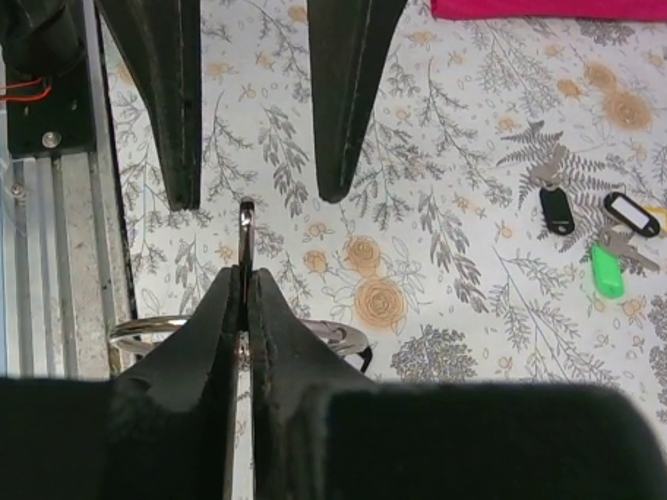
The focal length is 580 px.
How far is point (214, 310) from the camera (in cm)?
11.0
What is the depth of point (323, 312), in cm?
43.0
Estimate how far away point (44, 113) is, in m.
0.48
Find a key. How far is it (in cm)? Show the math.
Pixel: (613, 239)
Endpoints: (599, 234), (654, 261)
Size in the image = sqrt((654 - 599)^2 + (261 - 234)^2) = 61 px
Physical size ≈ 4.7 cm
Distance from the camera = focal length * physical size / size in the image = 580 * 4.7 / 61 = 44.7 cm
